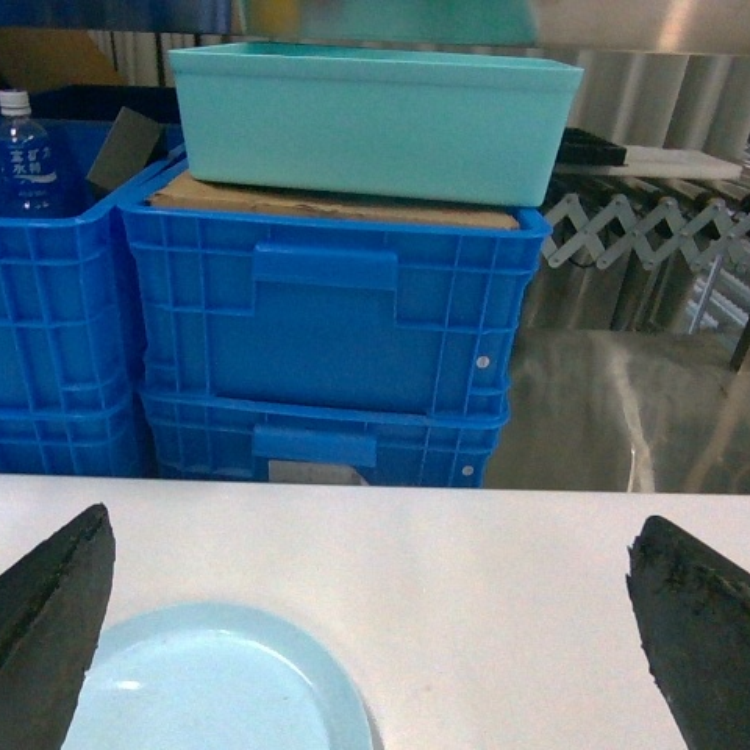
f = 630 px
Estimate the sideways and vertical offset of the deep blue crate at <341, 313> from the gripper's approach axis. right: 0.6 cm / down: 12.2 cm
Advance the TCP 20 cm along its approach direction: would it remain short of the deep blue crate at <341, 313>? yes
